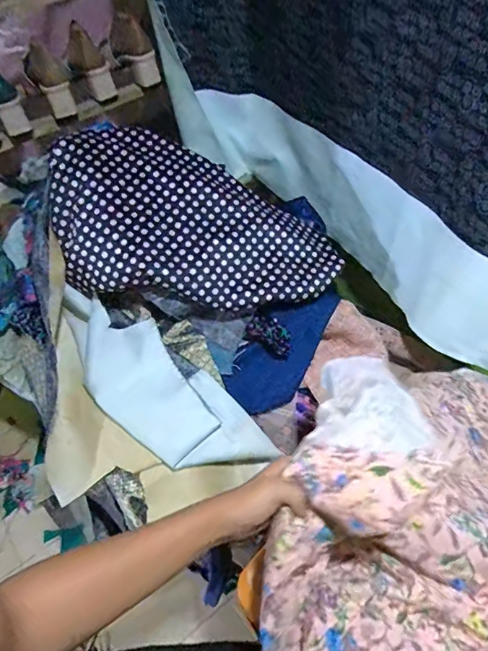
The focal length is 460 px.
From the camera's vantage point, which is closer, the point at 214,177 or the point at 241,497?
the point at 241,497

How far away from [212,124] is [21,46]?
1.947ft

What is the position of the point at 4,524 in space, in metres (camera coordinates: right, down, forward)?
(-0.693, 0.576, 1.323)

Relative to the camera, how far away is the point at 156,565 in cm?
40.6

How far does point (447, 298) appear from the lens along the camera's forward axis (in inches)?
32.02

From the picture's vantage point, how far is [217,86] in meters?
1.005

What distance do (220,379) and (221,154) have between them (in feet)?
1.978

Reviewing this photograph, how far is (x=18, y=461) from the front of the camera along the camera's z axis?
142.8cm

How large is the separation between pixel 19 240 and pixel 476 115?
0.814 m

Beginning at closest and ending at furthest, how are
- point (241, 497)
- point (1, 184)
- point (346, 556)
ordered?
point (241, 497) → point (346, 556) → point (1, 184)

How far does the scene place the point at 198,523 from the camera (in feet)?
1.381

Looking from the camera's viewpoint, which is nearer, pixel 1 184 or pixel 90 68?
pixel 90 68

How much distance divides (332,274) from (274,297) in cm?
12.7

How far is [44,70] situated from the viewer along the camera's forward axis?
85.0 centimetres

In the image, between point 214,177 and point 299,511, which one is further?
point 214,177

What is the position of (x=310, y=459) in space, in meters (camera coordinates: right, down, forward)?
(0.062, 0.125, 0.426)

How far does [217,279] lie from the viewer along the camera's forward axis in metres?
0.781

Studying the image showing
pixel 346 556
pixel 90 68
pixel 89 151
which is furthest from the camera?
pixel 90 68

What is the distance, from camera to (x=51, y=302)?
782 mm

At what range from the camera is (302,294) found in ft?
2.674

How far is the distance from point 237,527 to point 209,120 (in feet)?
2.981

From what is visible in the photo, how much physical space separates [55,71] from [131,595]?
90.0 cm

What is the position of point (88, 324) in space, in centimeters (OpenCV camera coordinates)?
(-27.6, -0.2, 81.0)
